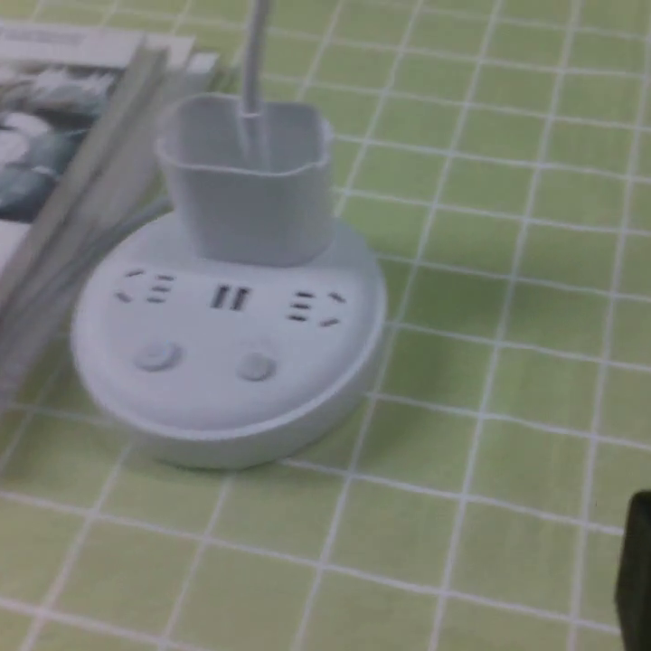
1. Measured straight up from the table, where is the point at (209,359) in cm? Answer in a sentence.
Relative to the table, the height of the point at (209,359) is 3.1 centimetres.
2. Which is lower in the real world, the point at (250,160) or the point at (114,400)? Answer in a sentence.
The one that's lower is the point at (114,400).
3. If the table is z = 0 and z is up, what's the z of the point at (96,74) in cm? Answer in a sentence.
The point at (96,74) is 3.9 centimetres above the table.
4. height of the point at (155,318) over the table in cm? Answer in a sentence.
Measured up from the table, the point at (155,318) is at 3.1 centimetres.
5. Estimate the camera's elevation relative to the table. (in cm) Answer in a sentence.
The camera is 31.7 centimetres above the table.
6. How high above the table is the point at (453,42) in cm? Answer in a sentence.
The point at (453,42) is 0.0 centimetres above the table.
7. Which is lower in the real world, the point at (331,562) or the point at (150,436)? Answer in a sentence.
The one that's lower is the point at (331,562).
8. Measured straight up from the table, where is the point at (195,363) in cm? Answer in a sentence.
The point at (195,363) is 3.2 centimetres above the table.
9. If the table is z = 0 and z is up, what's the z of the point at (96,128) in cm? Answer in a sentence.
Measured up from the table, the point at (96,128) is at 3.5 centimetres.
